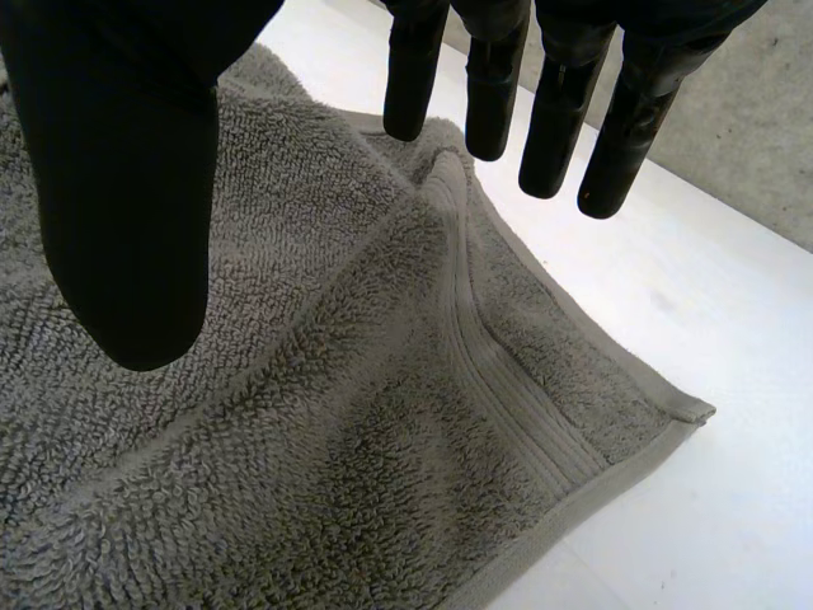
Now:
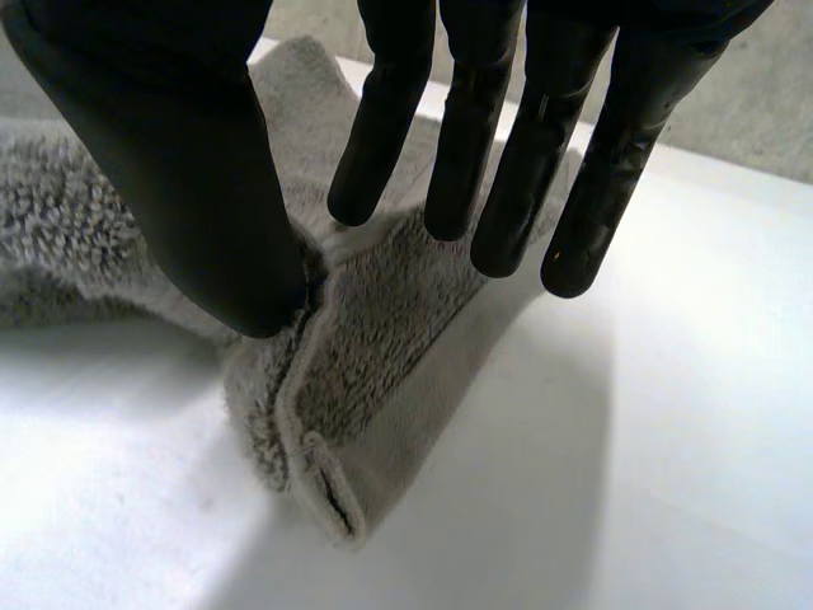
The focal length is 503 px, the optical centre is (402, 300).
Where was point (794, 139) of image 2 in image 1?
out of view
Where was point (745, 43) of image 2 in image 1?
out of view
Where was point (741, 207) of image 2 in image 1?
out of view
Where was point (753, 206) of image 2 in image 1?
out of view
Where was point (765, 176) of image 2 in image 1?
out of view
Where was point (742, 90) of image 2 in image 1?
out of view
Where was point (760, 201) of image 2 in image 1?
out of view
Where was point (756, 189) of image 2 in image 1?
out of view
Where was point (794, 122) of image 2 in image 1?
out of view
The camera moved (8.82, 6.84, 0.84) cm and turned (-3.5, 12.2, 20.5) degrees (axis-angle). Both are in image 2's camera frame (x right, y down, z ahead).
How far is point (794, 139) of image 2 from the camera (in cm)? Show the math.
Match in image 1: out of view, so can't triangulate
Depth ≈ 52.3 cm
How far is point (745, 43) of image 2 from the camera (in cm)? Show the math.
Match in image 1: out of view, so can't triangulate
Depth ≈ 50.2 cm
